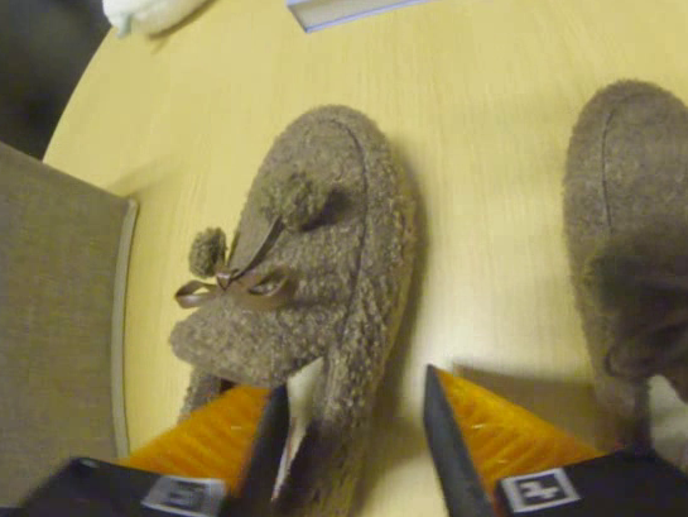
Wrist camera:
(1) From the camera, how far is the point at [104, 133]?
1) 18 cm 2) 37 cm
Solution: 2
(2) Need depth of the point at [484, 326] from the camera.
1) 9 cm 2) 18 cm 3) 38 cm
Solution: 2
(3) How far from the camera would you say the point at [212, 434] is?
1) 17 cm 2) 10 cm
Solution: 2
